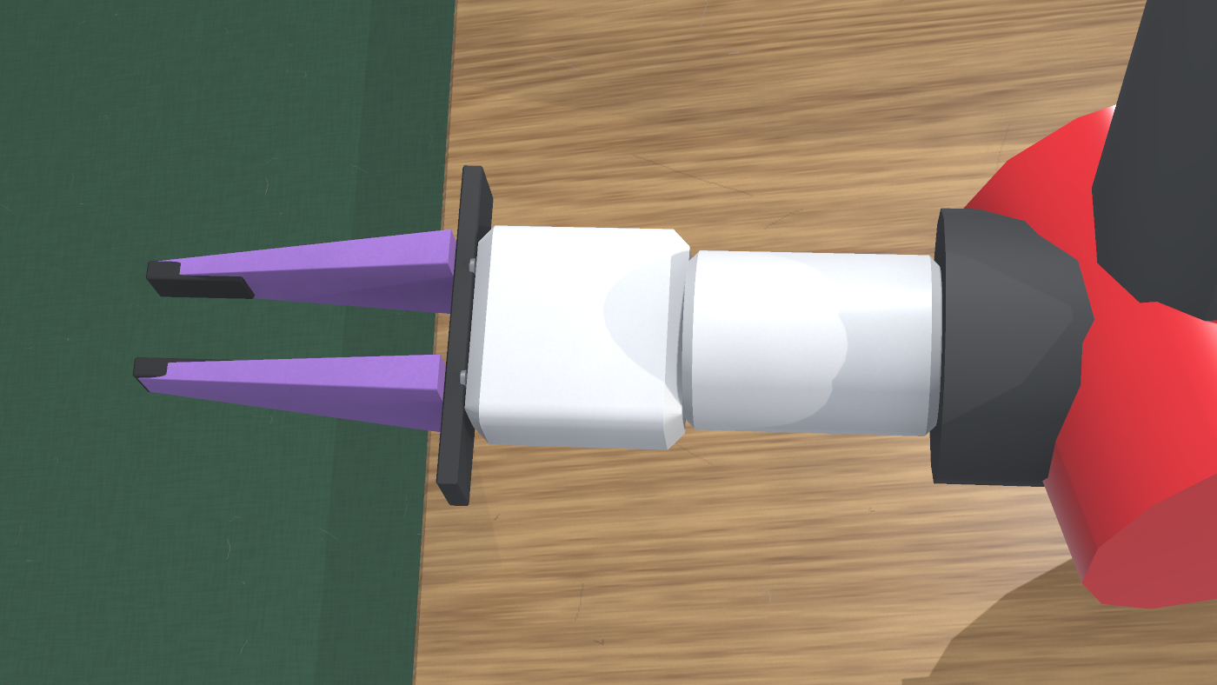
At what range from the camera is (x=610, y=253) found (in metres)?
0.610

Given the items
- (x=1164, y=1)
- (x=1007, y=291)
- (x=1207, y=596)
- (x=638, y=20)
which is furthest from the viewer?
(x=638, y=20)

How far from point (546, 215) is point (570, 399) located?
0.269 metres

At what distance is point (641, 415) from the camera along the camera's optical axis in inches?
23.36

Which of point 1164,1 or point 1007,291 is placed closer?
point 1164,1

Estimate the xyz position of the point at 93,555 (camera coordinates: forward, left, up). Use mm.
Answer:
(1711, 413, -170)

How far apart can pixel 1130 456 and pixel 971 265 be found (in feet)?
0.220

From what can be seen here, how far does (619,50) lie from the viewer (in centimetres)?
88.2

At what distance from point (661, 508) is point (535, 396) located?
0.201 m

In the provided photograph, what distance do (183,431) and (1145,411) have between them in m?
1.288

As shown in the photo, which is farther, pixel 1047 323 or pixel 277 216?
pixel 277 216

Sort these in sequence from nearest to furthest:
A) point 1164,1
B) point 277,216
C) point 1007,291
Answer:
point 1164,1 → point 1007,291 → point 277,216

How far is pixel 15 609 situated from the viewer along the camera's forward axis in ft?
5.596

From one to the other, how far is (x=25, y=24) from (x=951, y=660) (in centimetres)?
145.8

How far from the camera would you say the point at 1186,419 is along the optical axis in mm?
542

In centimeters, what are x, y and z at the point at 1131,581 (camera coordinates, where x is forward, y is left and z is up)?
(58.6, -14.4, -6.6)

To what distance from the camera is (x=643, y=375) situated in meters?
0.597

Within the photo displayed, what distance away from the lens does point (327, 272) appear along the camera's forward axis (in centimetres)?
61.7

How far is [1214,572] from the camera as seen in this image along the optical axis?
597 millimetres

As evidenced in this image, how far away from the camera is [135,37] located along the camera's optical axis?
1.936 m

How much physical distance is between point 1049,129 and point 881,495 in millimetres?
162

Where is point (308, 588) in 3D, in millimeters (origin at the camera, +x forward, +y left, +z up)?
(1653, 233, -190)

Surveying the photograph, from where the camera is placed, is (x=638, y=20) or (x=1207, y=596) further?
(x=638, y=20)
